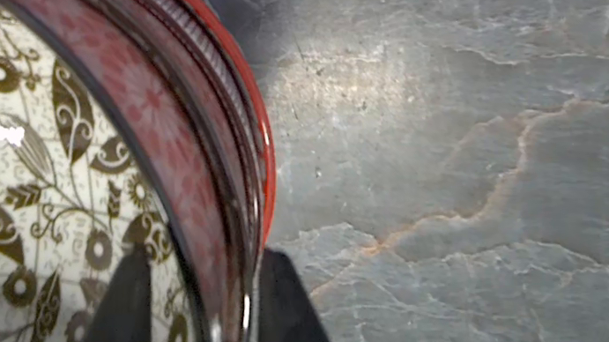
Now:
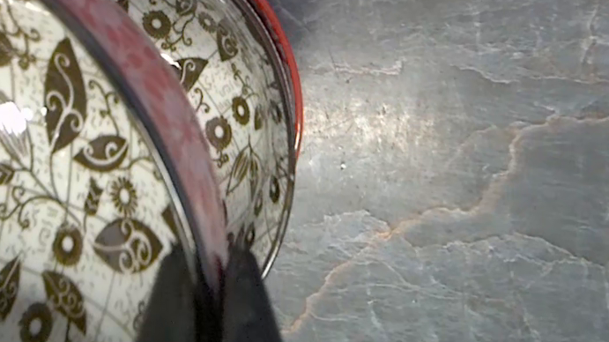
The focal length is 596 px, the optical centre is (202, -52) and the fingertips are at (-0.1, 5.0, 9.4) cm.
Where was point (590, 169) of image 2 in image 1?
out of view
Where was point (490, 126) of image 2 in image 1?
[494, 117]
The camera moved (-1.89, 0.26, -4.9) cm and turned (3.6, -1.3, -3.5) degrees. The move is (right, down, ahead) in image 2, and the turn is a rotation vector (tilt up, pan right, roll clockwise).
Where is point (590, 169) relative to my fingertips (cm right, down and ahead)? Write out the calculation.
In image 1: out of view, so can't triangulate
Depth ≈ 22.5 cm
Right of the camera ≈ 14.7 cm
Down from the camera ≈ 7.9 cm
From the fingertips = (right, down, depth) − fingertips = (14.7, 7.9, 22.5) − (-0.1, 5.0, 9.4) = (14.8, 2.9, 13.1) cm
Is that point where the fingertips would close? no
